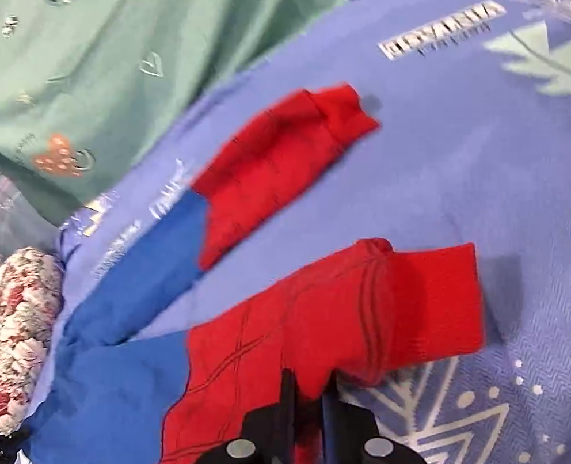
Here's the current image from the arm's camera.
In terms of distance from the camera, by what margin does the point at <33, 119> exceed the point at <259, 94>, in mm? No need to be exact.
Just about 116 mm.
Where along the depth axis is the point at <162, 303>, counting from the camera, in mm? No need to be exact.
About 374 mm.
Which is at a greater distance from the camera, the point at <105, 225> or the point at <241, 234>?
The point at <105, 225>, it's more distant.
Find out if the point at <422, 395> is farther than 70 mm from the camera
yes
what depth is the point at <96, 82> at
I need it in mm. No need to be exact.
Close to 601 mm.
